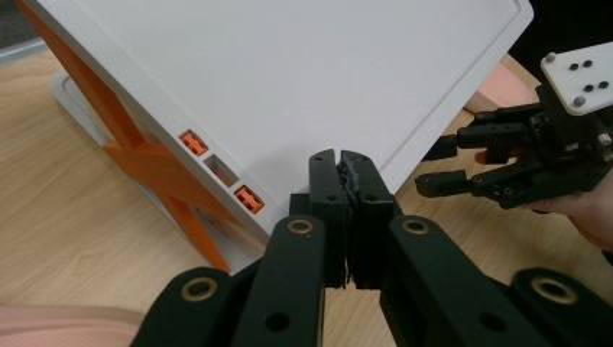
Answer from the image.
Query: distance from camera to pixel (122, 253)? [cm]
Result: Around 23.7 cm.
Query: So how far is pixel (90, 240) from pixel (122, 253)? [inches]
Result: Looks like 1.0 in.
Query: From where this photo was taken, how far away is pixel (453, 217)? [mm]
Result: 336 mm.
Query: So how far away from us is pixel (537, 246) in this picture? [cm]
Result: It's about 35.1 cm away.
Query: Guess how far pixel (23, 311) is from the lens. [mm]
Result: About 207 mm from the camera.
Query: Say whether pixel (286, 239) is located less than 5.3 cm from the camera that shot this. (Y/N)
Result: N.
